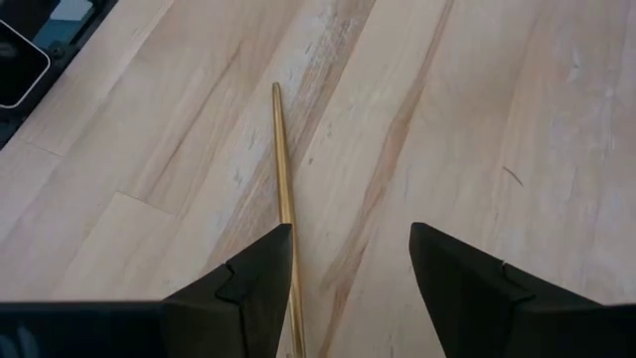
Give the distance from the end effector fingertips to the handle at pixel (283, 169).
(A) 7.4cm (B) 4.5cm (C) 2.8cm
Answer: (A)
